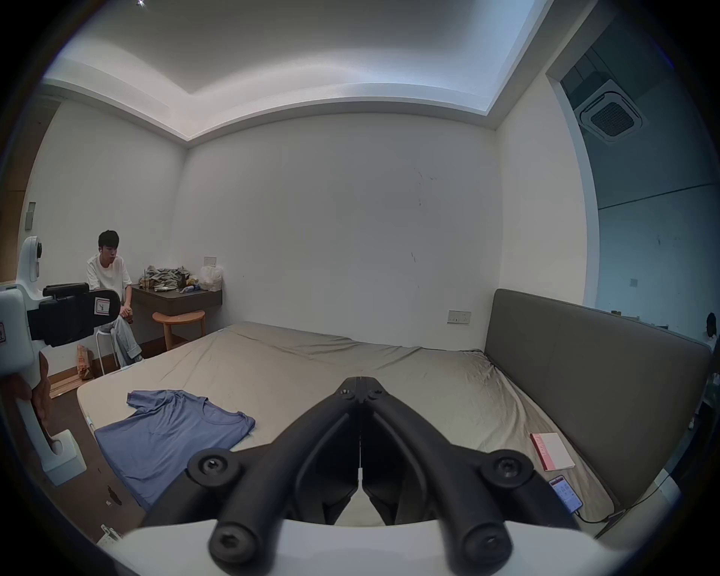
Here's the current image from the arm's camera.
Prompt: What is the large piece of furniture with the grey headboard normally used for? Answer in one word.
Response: Sleeping

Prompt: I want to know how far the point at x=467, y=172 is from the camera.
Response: 4.4 ft

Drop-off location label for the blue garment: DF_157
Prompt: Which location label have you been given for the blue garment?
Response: DF_157

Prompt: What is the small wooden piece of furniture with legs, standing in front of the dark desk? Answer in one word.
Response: Stool

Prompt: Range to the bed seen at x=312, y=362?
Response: 3.7 ft

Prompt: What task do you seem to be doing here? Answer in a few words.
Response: Probably folding a shirt

